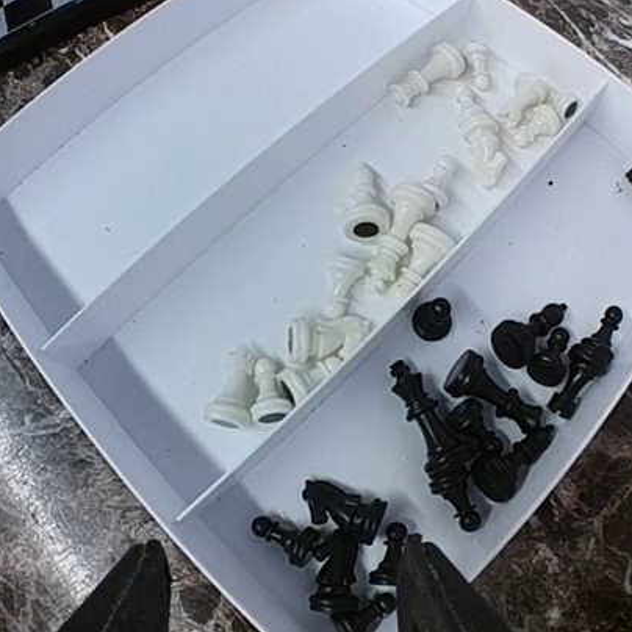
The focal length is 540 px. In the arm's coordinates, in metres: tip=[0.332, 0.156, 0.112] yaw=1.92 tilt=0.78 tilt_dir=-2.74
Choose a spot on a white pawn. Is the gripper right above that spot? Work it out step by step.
White pawn: at (446, 63)
Going straight down, the gripper lands at: (298, 528)
Error right in the image ≈ 0.075 m
Error up in the image ≈ 0.204 m
Image right, in the arm's axes = (cos(yaw), sin(yaw)) = (cos(1.92), sin(1.92)) = (-0.342, 0.940)
Image up, in the arm's axes = (-sin(yaw), cos(yaw)) = (-0.940, -0.342)
Move = error right × image right + error up × image up = 0.075 × (-0.342, 0.940) + 0.204 × (-0.940, -0.342) = (-0.217, 0.001) m
New position = tip + move = (0.332, 0.156) + (-0.217, 0.001) = (0.115, 0.157) m
Length of the move = √((-0.217)² + 0.001²) = 0.217 m
Lined up (within 0.02 m)? 0.217 ≥ 0.02, so no
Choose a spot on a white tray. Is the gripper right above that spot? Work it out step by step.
White tray: at (144, 222)
Going straight down, the gripper lands at: (298, 528)
Error right in the image ≈ -0.068 m
Error up in the image ≈ 0.127 m
Image right, in the arm's axes = (cos(yaw), sin(yaw)) = (cos(1.92), sin(1.92)) = (-0.342, 0.940)
Image up, in the arm's axes = (-sin(yaw), cos(yaw)) = (-0.940, -0.342)
Move = error right × image right + error up × image up = -0.068 × (-0.342, 0.940) + 0.127 × (-0.940, -0.342) = (-0.096, -0.107) m
New position = tip + move = (0.332, 0.156) + (-0.096, -0.107) = (0.236, 0.049) m
Length of the move = √((-0.096)² + (-0.107)²) = 0.144 m
Lined up (within 0.02 m)? 0.144 ≥ 0.02, so no
